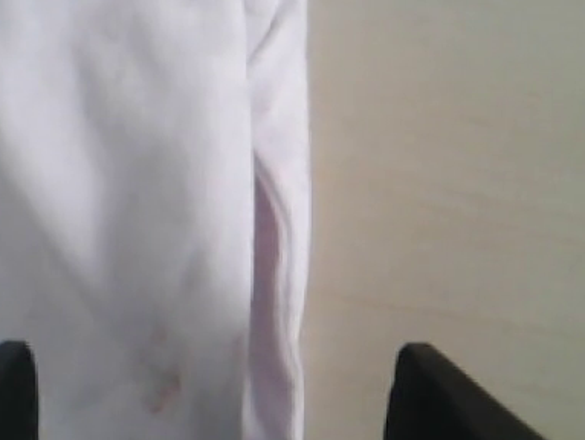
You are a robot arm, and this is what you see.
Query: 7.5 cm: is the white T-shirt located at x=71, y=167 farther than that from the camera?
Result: Yes
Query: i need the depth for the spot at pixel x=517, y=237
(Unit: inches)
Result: 5
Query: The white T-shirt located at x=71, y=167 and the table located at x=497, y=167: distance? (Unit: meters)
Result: 0.08
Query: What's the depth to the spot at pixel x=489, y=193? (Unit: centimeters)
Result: 14
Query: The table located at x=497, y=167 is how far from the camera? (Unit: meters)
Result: 0.14
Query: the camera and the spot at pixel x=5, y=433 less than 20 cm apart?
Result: Yes
